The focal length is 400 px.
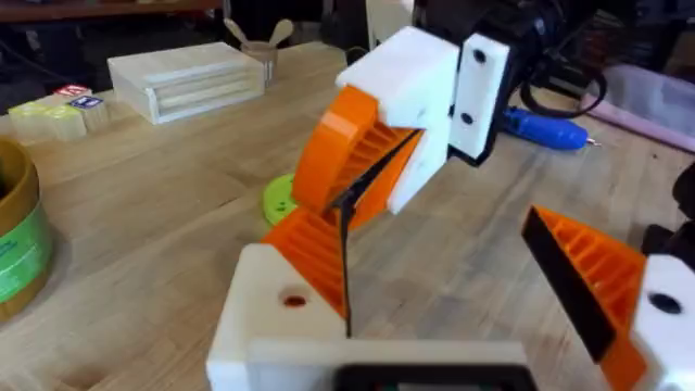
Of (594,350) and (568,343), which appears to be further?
(568,343)

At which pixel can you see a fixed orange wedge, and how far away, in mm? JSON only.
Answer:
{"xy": [608, 288], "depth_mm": 127}

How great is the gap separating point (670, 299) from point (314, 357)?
0.341 feet

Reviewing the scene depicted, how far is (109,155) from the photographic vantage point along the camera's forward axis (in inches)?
18.39

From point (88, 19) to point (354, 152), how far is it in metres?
1.58

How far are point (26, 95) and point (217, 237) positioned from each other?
239.6cm

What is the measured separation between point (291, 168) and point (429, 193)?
176 millimetres

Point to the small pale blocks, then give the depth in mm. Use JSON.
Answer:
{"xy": [70, 98], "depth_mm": 503}

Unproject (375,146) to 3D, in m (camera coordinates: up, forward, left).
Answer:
(0.025, 0.187, -0.015)

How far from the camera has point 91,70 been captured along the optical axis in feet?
4.46

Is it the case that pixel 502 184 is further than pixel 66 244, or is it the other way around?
pixel 502 184

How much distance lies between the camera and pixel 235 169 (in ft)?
1.57

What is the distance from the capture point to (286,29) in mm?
636

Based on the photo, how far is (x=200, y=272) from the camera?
0.35m

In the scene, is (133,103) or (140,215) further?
(133,103)

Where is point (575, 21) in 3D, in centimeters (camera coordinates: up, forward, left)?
(10.3, 22.8, -13.3)

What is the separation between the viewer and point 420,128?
21.0 centimetres

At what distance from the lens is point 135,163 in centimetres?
46.3

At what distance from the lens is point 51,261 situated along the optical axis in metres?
0.34
